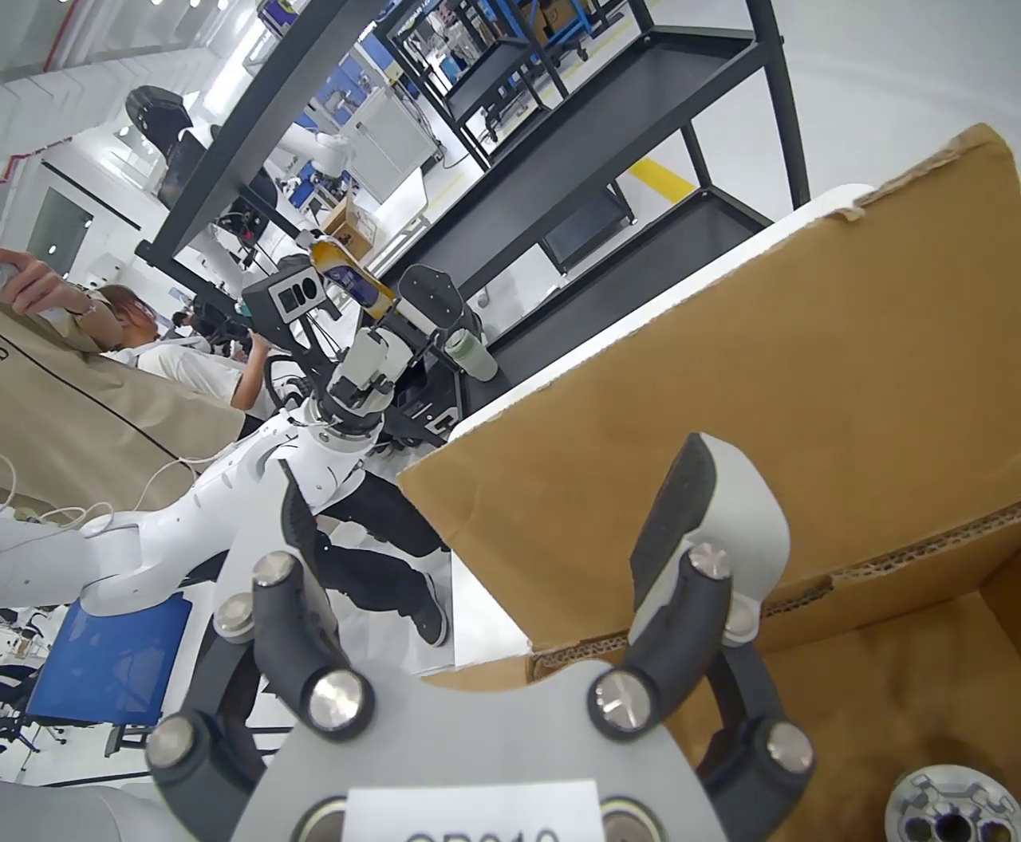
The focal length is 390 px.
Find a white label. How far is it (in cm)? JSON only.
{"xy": [561, 811], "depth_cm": 5.0}
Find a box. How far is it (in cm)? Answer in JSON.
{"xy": [348, 223], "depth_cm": 136.8}
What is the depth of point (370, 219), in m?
1.508
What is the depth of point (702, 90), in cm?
45.2
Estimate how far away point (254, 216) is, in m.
1.096
